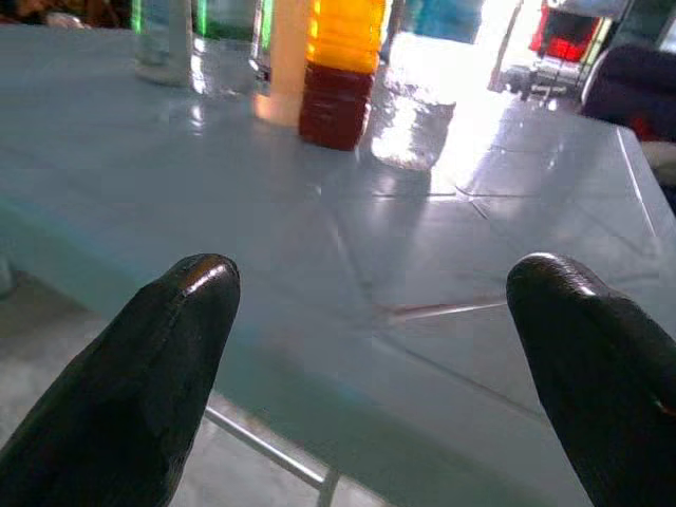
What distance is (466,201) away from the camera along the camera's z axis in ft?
0.98

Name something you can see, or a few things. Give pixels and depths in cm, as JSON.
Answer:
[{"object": "orange bottle", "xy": [341, 63], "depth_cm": 31.1}]

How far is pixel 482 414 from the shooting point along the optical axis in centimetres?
13.8

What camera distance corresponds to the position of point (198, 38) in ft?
1.28

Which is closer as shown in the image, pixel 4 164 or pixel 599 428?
pixel 599 428

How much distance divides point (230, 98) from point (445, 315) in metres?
0.31

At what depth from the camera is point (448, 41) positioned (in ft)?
0.97

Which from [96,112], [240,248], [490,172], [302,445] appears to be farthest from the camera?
[490,172]

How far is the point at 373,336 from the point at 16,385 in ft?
3.37

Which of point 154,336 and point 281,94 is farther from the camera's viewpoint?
point 281,94

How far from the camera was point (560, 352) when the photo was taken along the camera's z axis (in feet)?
0.26

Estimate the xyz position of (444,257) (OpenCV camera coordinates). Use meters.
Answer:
(0.056, 0.005, 0.223)

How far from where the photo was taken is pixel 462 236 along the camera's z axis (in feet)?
0.82

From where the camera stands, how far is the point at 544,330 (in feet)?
0.28

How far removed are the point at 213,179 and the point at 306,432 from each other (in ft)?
0.54

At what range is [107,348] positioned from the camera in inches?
2.45

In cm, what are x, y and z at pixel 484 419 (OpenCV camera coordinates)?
(4.7, 5.5, 13.7)

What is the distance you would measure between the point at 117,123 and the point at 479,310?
26.5cm
